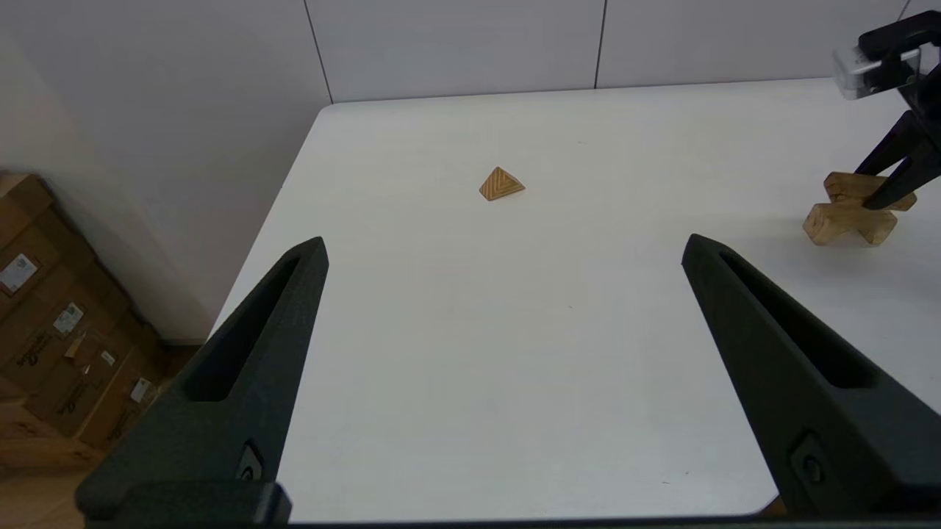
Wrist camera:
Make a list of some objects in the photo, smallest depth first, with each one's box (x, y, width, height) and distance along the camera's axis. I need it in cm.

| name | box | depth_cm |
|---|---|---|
| wooden block | [825, 172, 92, 39] | 41.7 |
| wooden block | [804, 201, 94, 44] | 43.5 |
| wooden triangular block | [479, 167, 47, 34] | 52.2 |
| brown cardboard box | [0, 174, 52, 74] | 85.8 |
| brown cardboard box | [0, 209, 79, 111] | 87.1 |
| brown cardboard box | [26, 312, 117, 124] | 96.9 |
| brown cardboard box | [0, 264, 129, 131] | 102.1 |
| brown cardboard box | [75, 337, 87, 113] | 112.9 |

